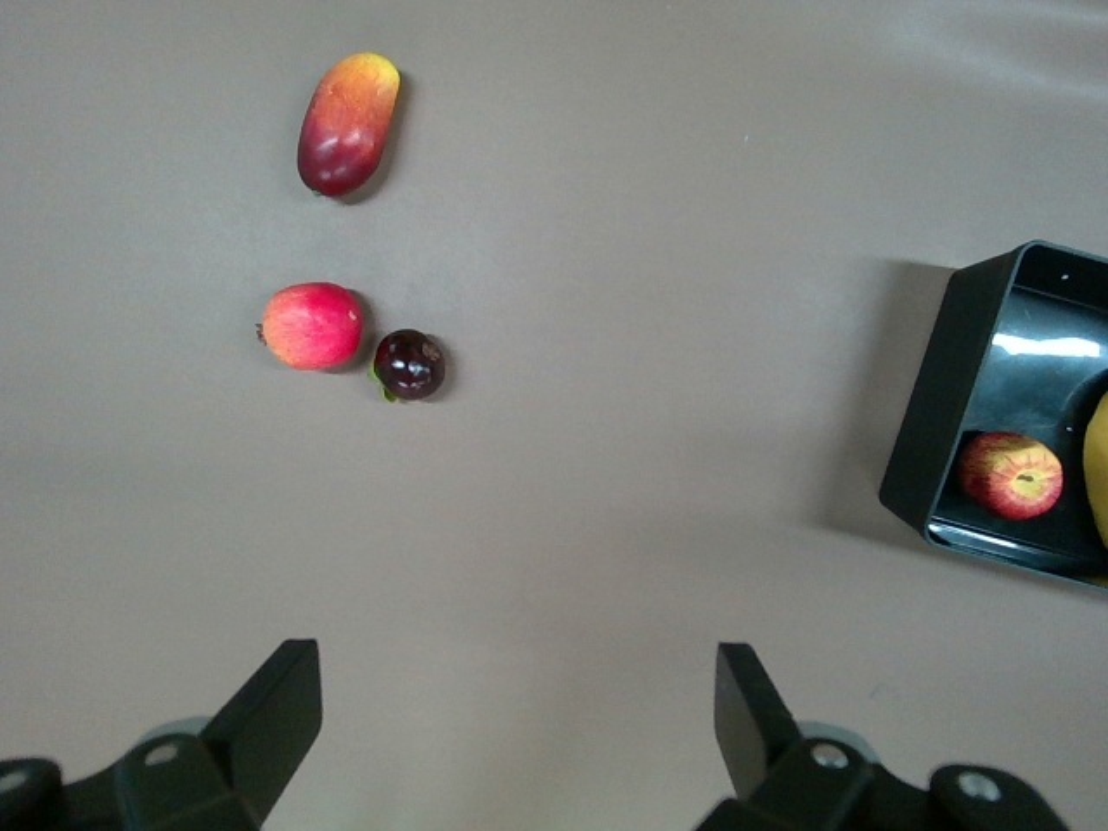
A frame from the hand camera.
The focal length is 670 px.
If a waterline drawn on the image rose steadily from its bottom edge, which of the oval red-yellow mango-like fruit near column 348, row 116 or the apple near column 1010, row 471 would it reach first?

the apple

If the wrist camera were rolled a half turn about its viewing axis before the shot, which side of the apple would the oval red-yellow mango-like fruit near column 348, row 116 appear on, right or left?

right

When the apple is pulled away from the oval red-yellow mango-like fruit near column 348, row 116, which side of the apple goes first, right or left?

right

